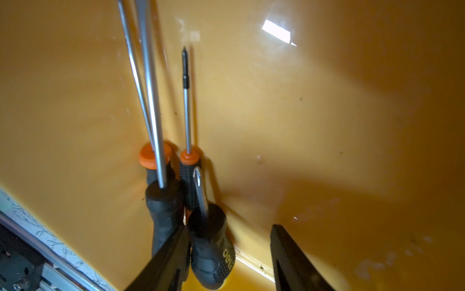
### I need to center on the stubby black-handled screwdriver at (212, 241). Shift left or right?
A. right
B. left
B. left

